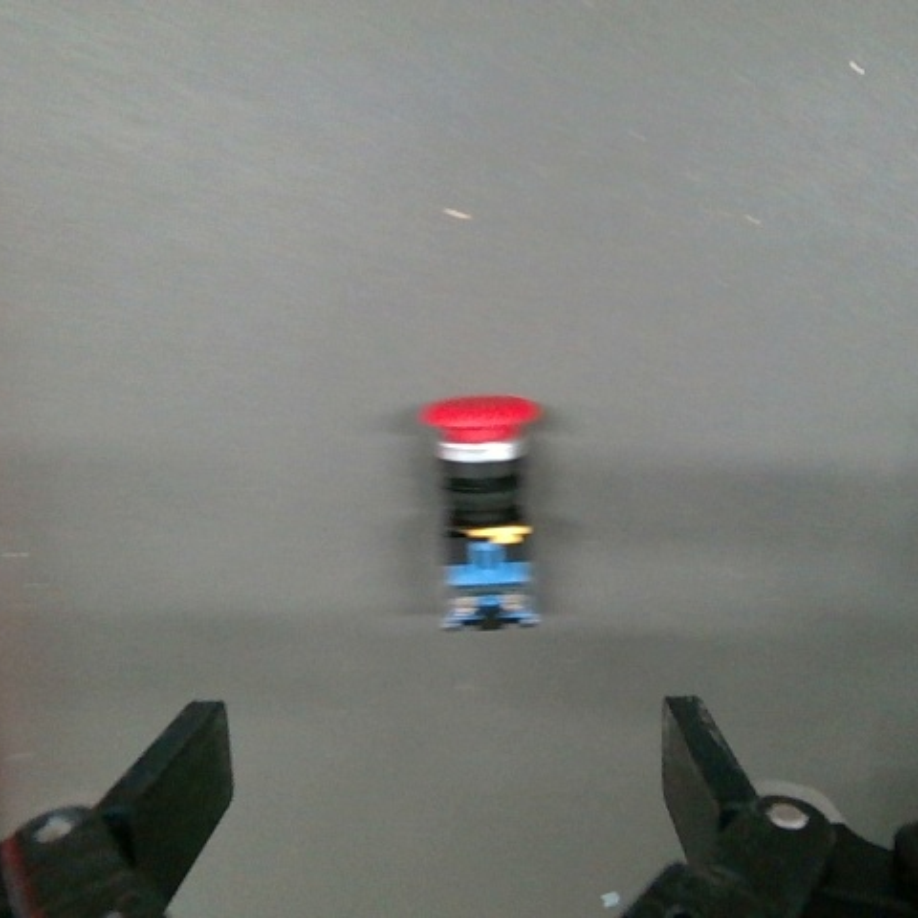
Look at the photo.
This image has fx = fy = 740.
Please check if the fingers are aligned to the red button within 2 inches. Yes or no?
no
Project the fingertip-to-red button vector onto the approach axis: how long is it? Round it. Tell me briefly.
Around 3 inches forward.
